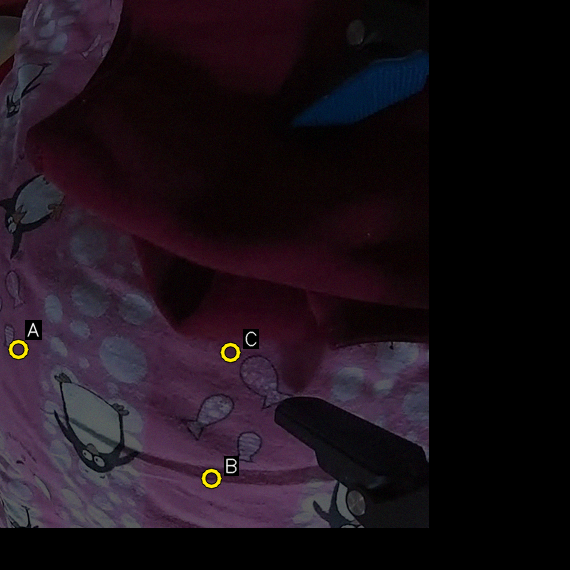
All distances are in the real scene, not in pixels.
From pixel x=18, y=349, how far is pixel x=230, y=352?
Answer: 12.2cm
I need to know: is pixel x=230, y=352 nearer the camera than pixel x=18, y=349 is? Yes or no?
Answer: yes
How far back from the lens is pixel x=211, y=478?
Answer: 13.2cm
